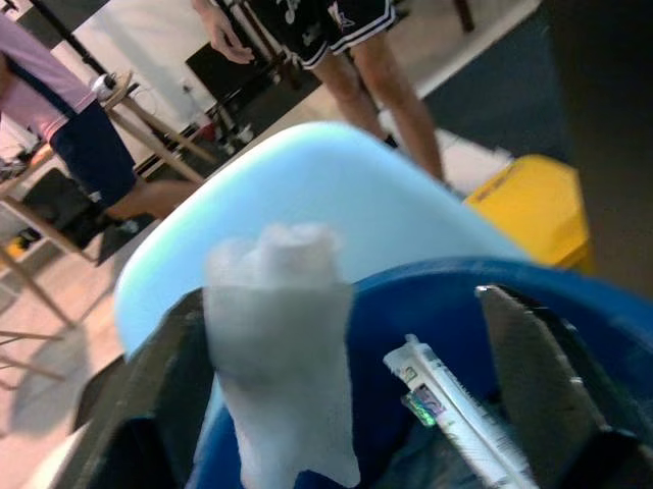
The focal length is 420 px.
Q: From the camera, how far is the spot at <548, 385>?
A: 77 mm
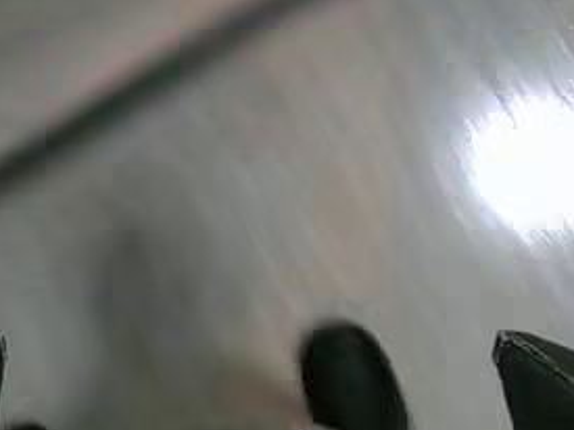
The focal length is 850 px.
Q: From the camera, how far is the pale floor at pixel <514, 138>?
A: 621 mm
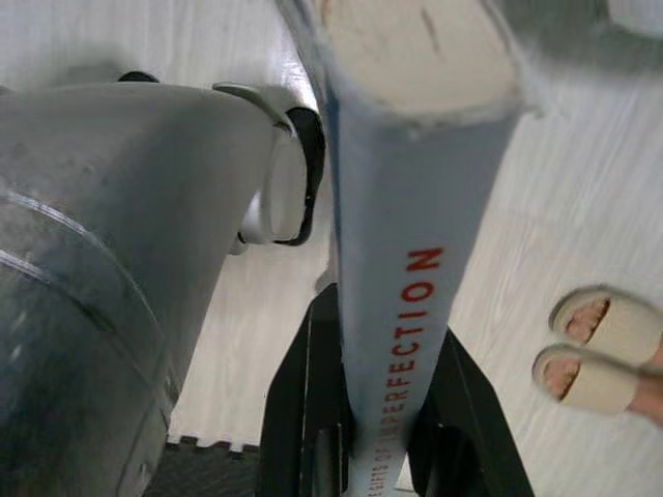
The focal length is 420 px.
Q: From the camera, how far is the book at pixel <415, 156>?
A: 40 mm
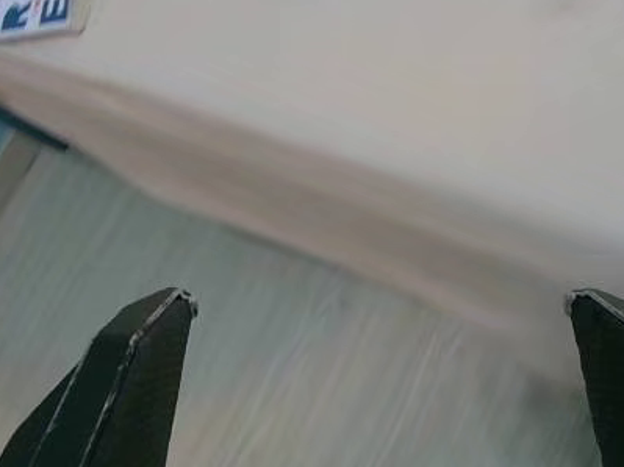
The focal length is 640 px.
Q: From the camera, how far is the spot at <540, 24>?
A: 363 mm
